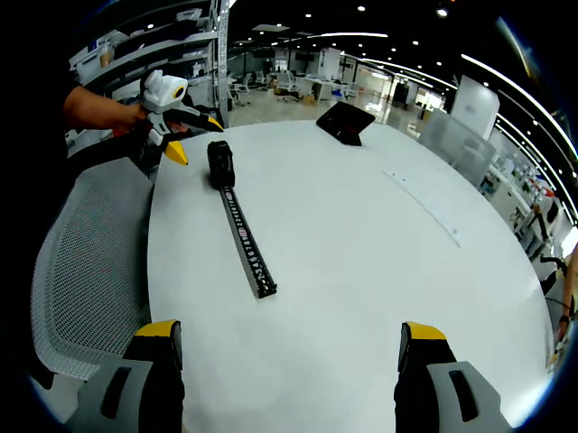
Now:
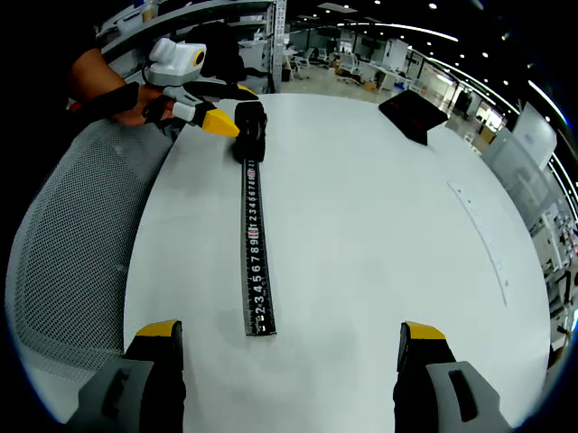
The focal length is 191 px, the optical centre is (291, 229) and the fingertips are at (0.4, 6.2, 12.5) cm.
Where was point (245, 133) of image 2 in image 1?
[220, 166]
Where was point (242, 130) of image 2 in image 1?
[216, 164]
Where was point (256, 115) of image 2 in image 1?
[224, 152]
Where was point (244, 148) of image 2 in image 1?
[218, 178]
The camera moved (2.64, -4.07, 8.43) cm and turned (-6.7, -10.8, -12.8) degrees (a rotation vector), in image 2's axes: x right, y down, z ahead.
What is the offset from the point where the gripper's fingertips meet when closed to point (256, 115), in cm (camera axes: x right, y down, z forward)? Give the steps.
Match in image 1: (224, 152)
Lens distortion: noticeable, but triangulation still works here
With the camera's turn undone = (224, 152) rotated by (6.7, 10.8, 12.8) degrees = (281, 119)
Shift in x = 281 − 256 = 25 px
Pixels from centre = 281 − 291 = -10 px
Depth = (focal length × move right − pixels from centre × move ahead) / shift = (191 × 2.64 − (-10) × 8.43) / 25 = (504.24 − (-84.3)) / 25 = 588.54 / 25 = 23.5 cm
Right of the camera ≈ -5.1 cm
Down from the camera ≈ -16.2 cm
From the fingertips = (right, down, depth) − fingertips = (-5.1, -16.2, 23.5) − (0.4, 6.2, 12.5) = (-5.5, -22.4, 11.0) cm
Would the fingertips close on that exact spot? no
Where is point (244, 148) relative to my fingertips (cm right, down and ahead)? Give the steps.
Match in image 1: (218, 178)
Lens distortion: small
With the camera's turn undone = (218, 178) rotated by (6.7, 10.8, 12.8) degrees = (270, 145)
Shift in x = 270 − 244 = 26 px
Pixels from centre = 270 − 291 = -21 px
Depth = (focal length × move right − pixels from centre × move ahead) / shift = (191 × 2.64 − (-21) × 8.43) / 26 = (504.24 − (-177.03)) / 26 = 681.27 / 26 = 26.2 cm
Right of the camera ≈ -7.1 cm
Down from the camera ≈ -12.2 cm
From the fingertips = (right, down, depth) − fingertips = (-7.1, -12.2, 26.2) − (0.4, 6.2, 12.5) = (-7.5, -18.4, 13.7) cm
Would the fingertips close on that exact spot? no
